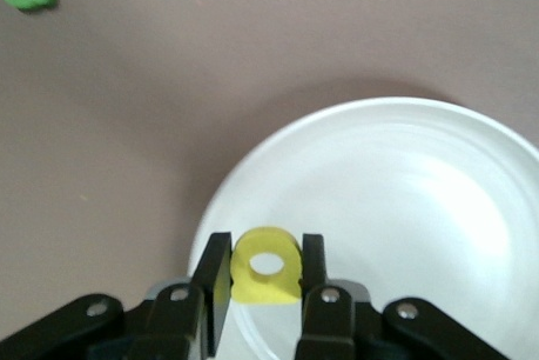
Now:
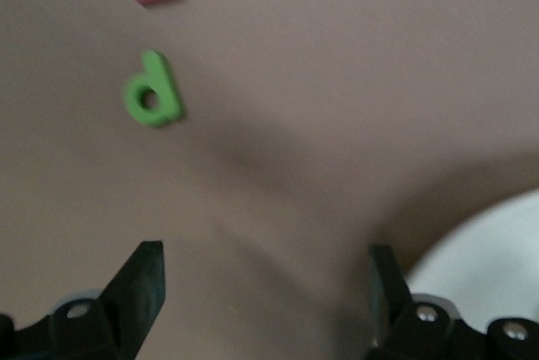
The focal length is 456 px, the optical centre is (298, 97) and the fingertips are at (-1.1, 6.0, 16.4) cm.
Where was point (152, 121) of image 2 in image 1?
[21, 5]
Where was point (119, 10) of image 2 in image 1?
out of view
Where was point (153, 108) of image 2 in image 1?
out of view
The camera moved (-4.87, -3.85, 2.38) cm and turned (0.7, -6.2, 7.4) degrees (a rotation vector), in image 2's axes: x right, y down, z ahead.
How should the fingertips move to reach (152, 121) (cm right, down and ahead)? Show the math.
In image 1: (21, 5)
Lens distortion: small
Without the rotation = (21, 5) rotated by (-0.7, 6.2, -7.4) degrees = (77, 47)
Shift in x = 77 - 152 = -75 px
Pixels from centre = 77 - 298 = -221 px
Depth = (focal length · move right - pixels from centre · move ahead) / shift = (456 · (-4.87) - (-221) · 2.38) / (-75) = (-2220.72 - (-525.98)) / (-75) = -1694.74 / (-75) = 22.6 cm
Right of the camera = (x - centre x) · depth / focal length = (152 - 298) · 22.6 / 456 = -7.2 cm
Down from the camera = (y - centre y) · depth / focal length = (121 - 97) · 22.6 / 456 = 1.2 cm
From the fingertips = (right, down, depth) - fingertips = (-7.2, 1.2, 22.6) - (-1.1, 6.0, 16.4) = (-6.1, -4.8, 6.2) cm
Between the fingers? no
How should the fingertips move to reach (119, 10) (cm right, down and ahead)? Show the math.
In image 1: out of view, so can't triangulate
Estimated depth ≈ 21.7 cm
Right of the camera = (x - centre x) · depth / focal length = (119 - 298) · 21.7 / 456 = -8.5 cm
Down from the camera = (y - centre y) · depth / focal length = (10 - 97) · 21.7 / 456 = -4.1 cm
From the fingertips = (right, down, depth) - fingertips = (-8.5, -4.1, 21.7) - (-1.1, 6.0, 16.4) = (-7.4, -10.1, 5.3) cm
Between the fingers? no
